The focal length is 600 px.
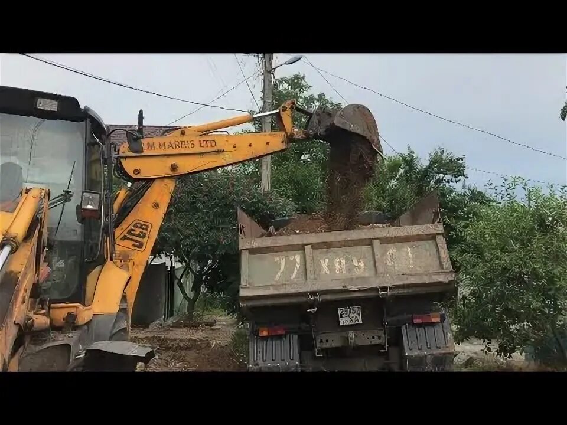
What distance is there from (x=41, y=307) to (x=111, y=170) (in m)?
1.32

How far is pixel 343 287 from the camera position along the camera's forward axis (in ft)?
15.8

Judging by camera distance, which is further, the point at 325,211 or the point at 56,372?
the point at 325,211

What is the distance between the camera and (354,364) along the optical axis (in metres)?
5.34

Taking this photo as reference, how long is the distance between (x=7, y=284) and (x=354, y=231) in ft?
8.91

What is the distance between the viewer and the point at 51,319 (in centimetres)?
468

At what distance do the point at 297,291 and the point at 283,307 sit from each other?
290mm

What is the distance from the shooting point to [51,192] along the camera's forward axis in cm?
476

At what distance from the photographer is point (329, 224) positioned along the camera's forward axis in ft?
19.4

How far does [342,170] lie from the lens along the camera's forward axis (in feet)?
19.3

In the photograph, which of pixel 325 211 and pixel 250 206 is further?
pixel 250 206

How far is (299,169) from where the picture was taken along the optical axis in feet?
41.0

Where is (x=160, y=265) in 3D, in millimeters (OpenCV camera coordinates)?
(-2186, 953, 10617)

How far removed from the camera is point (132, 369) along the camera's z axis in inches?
163

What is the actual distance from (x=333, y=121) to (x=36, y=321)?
3099mm

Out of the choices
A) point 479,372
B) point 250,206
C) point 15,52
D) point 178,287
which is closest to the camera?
point 479,372

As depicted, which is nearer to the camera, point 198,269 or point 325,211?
point 325,211

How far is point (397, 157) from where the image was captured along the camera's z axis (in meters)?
12.0

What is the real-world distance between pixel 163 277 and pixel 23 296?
681 centimetres

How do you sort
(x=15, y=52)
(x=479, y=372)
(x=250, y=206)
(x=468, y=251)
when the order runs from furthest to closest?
(x=250, y=206)
(x=468, y=251)
(x=15, y=52)
(x=479, y=372)

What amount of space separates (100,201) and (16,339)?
1.23 metres

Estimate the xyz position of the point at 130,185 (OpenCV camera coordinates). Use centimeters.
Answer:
(-166, -29, 644)

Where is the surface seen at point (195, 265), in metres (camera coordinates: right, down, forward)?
(-1.51, 0.91, 10.23)
